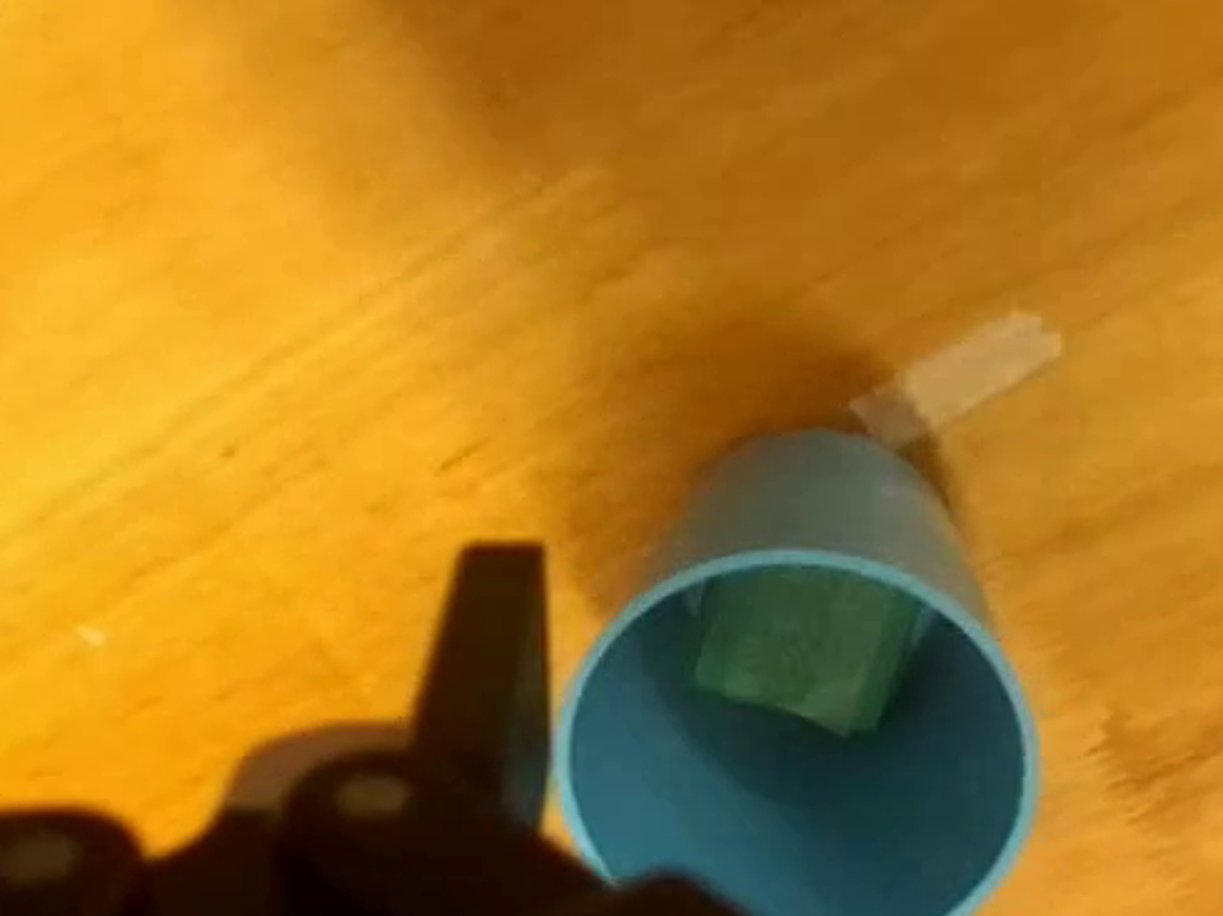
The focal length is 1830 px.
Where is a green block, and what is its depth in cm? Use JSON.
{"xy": [809, 647], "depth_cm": 34.4}
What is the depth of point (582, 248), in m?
0.345
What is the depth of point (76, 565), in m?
0.383
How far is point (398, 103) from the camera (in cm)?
33.9
